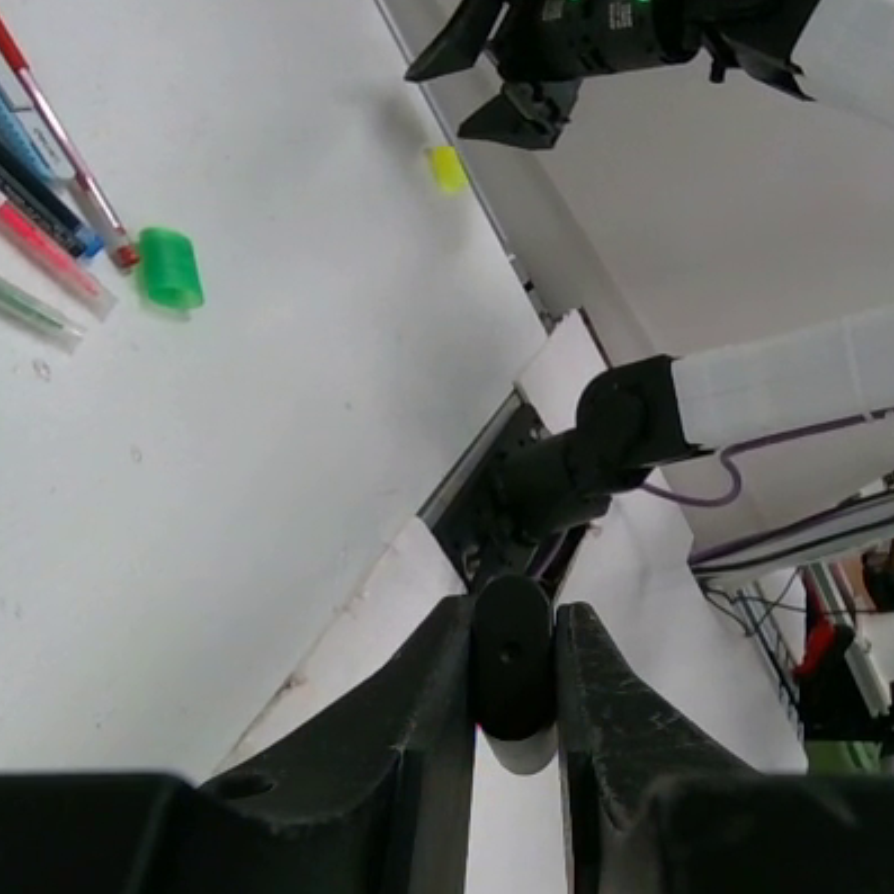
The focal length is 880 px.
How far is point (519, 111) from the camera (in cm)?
60.3
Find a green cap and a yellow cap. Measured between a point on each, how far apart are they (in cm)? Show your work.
Green cap: at (172, 287), depth ≈ 38.9 cm
Yellow cap: at (447, 170), depth ≈ 68.4 cm
Difference across the image ≈ 19.0 cm
Depth difference = 68.4 − 38.9 = 29.5 cm
Distance = √(difference across the image² + depth difference²) = √(19.0² + 29.5²) = 35.1 cm
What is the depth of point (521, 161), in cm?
79.7
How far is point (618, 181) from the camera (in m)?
0.80
